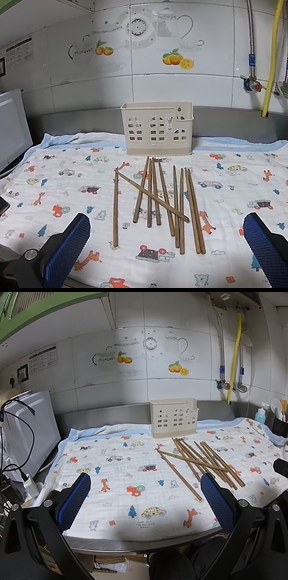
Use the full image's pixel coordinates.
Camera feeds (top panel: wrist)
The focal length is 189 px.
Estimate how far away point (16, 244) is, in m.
0.25
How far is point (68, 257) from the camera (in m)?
0.08
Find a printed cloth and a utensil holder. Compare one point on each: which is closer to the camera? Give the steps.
Printed cloth: pixel (257, 186), depth ≈ 40.1 cm
Utensil holder: pixel (157, 129), depth ≈ 49.8 cm
Comparison: 40.1 < 49.8
Closer: printed cloth
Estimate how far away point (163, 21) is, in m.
0.47
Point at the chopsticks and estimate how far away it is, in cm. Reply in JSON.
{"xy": [163, 198], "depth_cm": 38.0}
